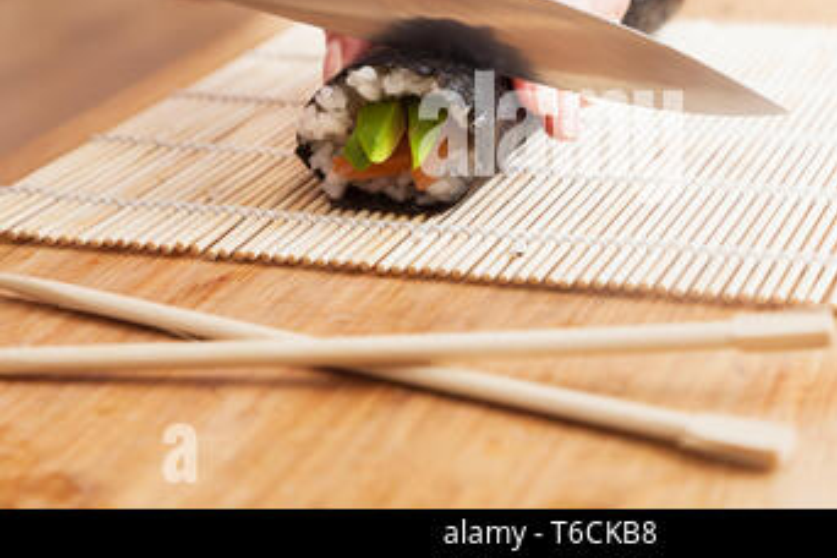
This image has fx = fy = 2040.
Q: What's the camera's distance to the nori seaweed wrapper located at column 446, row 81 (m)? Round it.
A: Roughly 0.52 m from the viewpoint.
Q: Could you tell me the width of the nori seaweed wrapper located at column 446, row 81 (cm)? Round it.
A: About 4 cm across.
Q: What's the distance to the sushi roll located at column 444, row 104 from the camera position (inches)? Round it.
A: Roughly 20 in from the viewpoint.
